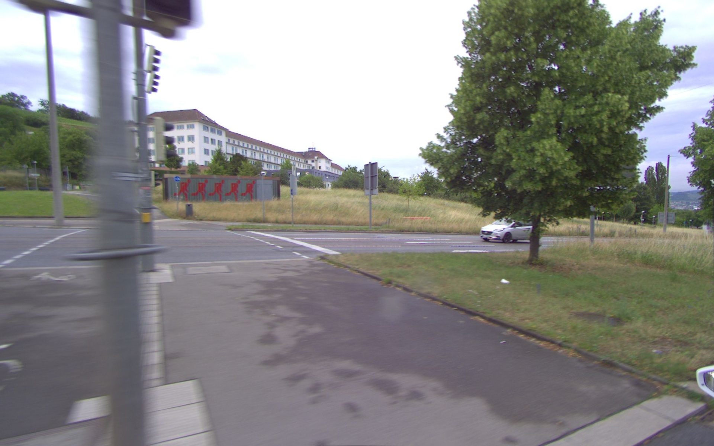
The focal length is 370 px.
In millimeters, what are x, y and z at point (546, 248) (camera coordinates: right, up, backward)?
(7335, -837, -14354)

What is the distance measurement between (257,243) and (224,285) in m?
6.38

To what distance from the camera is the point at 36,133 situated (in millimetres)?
53569

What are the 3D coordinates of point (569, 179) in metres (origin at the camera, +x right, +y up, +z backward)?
(4.79, 1.02, -8.36)

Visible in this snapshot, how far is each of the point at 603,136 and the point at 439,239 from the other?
34.5 ft

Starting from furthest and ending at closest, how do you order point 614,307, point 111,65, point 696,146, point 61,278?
point 696,146 > point 61,278 > point 614,307 > point 111,65

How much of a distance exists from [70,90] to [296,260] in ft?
25.2

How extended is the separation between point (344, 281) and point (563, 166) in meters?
5.47

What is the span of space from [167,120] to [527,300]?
7464 mm

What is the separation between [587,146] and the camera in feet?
27.0

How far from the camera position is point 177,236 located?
43.4ft

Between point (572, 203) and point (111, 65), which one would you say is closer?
point (111, 65)

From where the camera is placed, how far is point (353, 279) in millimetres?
7303

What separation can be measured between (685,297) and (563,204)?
12.7 ft

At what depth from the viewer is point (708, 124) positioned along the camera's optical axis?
19723 millimetres

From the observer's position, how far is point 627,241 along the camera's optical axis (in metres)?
14.0

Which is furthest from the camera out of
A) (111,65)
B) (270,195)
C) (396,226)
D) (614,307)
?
(270,195)

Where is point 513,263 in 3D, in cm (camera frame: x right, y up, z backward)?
(404, -96, -961)

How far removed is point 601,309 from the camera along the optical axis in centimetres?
566

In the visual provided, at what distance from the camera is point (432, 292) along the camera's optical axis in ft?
20.2

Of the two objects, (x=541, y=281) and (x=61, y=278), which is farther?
(x=541, y=281)

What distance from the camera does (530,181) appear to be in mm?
8537

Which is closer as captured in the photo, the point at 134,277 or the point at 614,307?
the point at 614,307
